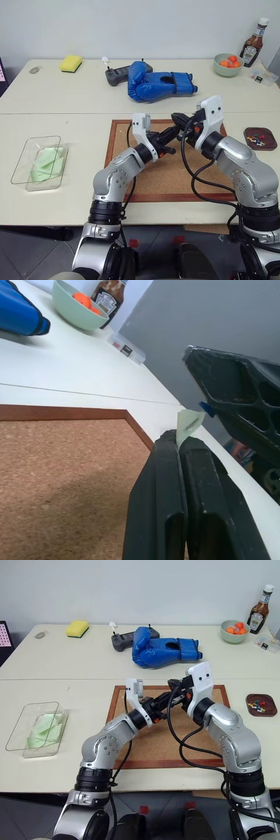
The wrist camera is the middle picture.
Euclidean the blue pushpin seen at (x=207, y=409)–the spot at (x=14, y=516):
132 millimetres
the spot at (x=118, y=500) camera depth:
205 millimetres
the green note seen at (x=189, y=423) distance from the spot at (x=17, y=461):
136 millimetres
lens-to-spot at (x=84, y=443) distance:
236 millimetres
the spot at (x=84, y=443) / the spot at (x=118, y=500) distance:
67 millimetres
